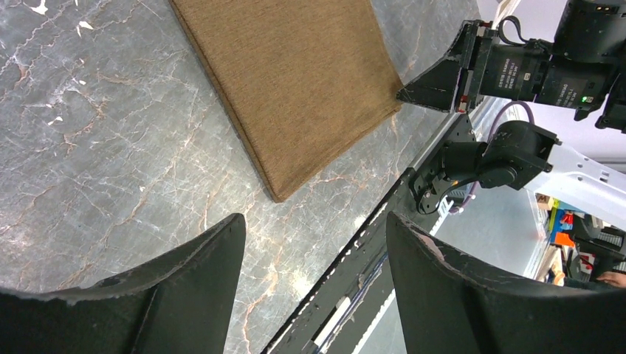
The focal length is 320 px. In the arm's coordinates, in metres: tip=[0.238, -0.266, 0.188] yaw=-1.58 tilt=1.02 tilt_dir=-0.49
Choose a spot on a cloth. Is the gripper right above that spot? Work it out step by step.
Cloth: pixel (294, 57)
Going straight down, the gripper lands at: (198, 195)
Gap right in the picture ~ 0.101 m
Gap up in the picture ~ 0.145 m
Picture right, in the arm's axes = (cos(yaw), sin(yaw)) = (cos(-1.58), sin(-1.58)) = (-0.009, -1.000)
Picture up, in the arm's axes = (-sin(yaw), cos(yaw)) = (1.000, -0.009)
Move = gap right * picture right + gap up * picture up = 0.101 * (-0.009, -1.000) + 0.145 * (1.000, -0.009) = (0.144, -0.102) m
New position = tip + move = (0.238, -0.266) + (0.144, -0.102) = (0.382, -0.368) m
Length of the move = sqrt(0.144**2 + (-0.102)**2) = 0.176 m
Lined up (within 0.02 m)? 0.176 >= 0.02, so no
